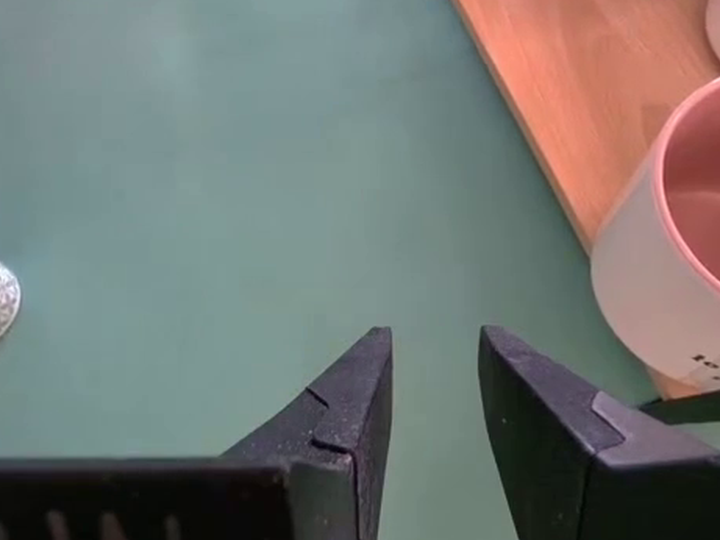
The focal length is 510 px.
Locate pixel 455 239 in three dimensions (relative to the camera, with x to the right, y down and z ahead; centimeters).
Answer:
(6.0, -1.9, 31.3)

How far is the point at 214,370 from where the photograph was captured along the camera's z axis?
0.314 m

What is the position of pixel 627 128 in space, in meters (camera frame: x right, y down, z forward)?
(0.146, -0.077, 0.267)

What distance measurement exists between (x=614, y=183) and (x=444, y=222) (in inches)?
4.02

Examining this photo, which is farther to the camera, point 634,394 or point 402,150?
point 402,150

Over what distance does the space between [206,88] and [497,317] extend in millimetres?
277

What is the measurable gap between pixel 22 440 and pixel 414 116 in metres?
0.323

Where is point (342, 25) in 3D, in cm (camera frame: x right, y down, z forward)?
(-1.3, -18.8, 39.3)

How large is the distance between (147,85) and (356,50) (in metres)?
0.166

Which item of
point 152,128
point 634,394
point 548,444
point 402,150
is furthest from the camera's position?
point 152,128

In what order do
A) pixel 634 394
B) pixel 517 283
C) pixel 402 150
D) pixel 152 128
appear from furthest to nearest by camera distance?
1. pixel 152 128
2. pixel 402 150
3. pixel 517 283
4. pixel 634 394

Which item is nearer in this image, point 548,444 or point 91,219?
point 548,444

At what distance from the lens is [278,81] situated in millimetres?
384

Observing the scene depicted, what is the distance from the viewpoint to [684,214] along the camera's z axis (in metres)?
0.224

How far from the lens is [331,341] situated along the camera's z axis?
0.306 m

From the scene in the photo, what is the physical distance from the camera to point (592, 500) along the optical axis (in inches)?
2.33

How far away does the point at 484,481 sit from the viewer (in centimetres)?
26.1

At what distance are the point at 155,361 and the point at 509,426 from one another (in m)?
0.283

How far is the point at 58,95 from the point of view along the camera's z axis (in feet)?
1.384

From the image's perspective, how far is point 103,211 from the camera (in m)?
0.372

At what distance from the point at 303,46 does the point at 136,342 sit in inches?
9.68

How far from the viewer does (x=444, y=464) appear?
0.269 m

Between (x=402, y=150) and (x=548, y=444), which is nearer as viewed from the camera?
(x=548, y=444)
